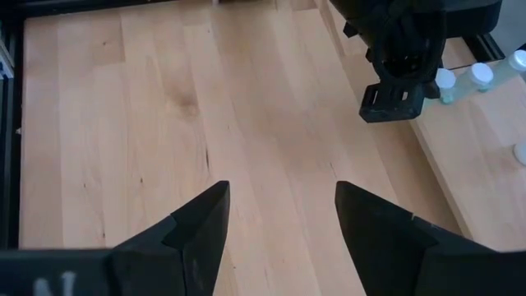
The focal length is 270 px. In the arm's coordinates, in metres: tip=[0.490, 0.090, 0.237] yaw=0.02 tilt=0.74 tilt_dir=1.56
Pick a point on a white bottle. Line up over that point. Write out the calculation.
White bottle: at (473, 81)
Going straight down, the gripper lands at: (266, 232)
Offset right in the image ≈ 0.246 m
Offset up in the image ≈ 0.166 m
Image right, in the arm's axes = (cos(yaw), sin(yaw)) = (cos(0.02), sin(0.02)) = (1.000, 0.020)
Image up, in the arm's axes = (-sin(yaw), cos(yaw)) = (-0.020, 1.000)
Move = offset right · image right + offset up · image up = 0.246 · (1.000, 0.020) + 0.166 · (-0.020, 1.000) = (0.243, 0.171) m
Goal = tip + move = (0.490, 0.090) + (0.243, 0.171) = (0.733, 0.261) m
Length of the move = √(0.243² + 0.171²) = 0.297 m
Lined up to begin with (within 0.02 m)? 0.297 ≥ 0.02, so no
